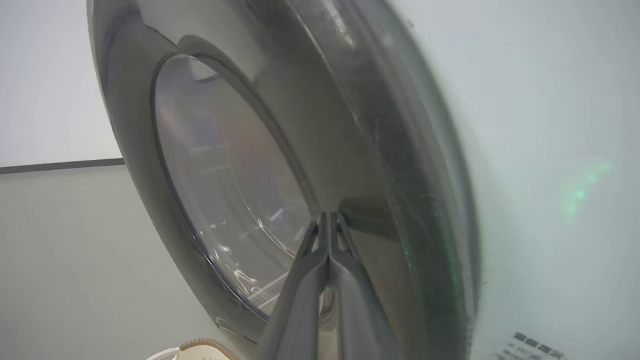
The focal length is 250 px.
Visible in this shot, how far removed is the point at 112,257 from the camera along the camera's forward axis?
2.526ft

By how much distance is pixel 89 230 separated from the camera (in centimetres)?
88.1

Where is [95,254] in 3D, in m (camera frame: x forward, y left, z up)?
(0.781, 0.734, -0.252)

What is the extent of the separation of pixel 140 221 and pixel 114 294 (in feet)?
1.118

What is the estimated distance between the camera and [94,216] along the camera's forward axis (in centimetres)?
95.1

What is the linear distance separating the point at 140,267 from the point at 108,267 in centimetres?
10.4

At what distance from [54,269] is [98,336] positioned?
13.86 inches

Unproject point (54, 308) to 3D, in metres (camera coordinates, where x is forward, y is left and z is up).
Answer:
(0.606, 0.699, -0.346)

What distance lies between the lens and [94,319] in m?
0.590

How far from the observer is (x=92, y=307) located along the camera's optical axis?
0.617m

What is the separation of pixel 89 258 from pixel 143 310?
0.333m

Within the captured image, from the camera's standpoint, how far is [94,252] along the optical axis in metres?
0.788

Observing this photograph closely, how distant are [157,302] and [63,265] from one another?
15.42 inches

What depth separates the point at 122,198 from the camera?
3.438ft

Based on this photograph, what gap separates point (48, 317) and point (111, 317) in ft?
0.555

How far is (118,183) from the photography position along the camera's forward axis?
115.0 centimetres

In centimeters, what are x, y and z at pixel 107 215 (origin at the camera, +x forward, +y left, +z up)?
(95.8, 84.7, -14.7)

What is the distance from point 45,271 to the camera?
71.1 cm
